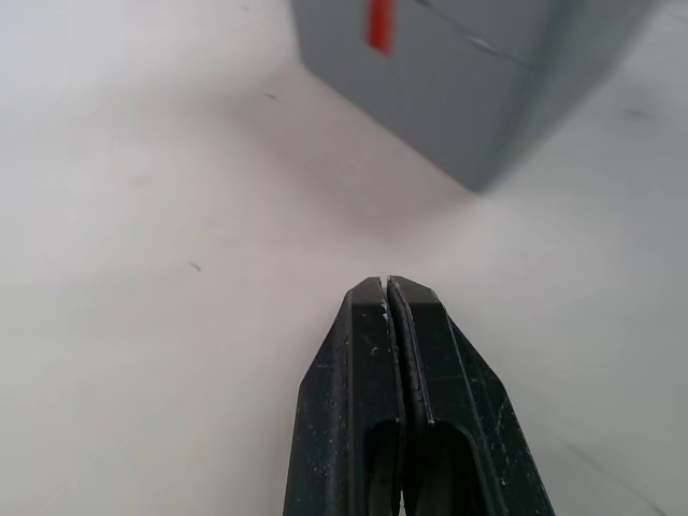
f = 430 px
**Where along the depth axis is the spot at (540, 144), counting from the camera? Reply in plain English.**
I'd estimate 11.7 centimeters.

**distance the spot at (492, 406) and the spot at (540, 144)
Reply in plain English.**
8.4 centimeters or so.

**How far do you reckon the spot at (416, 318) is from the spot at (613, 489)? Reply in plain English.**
About 5.4 centimeters.

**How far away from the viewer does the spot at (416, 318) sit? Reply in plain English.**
It's 7.2 centimeters away.

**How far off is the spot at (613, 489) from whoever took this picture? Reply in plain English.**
About 8.1 centimeters from the camera.

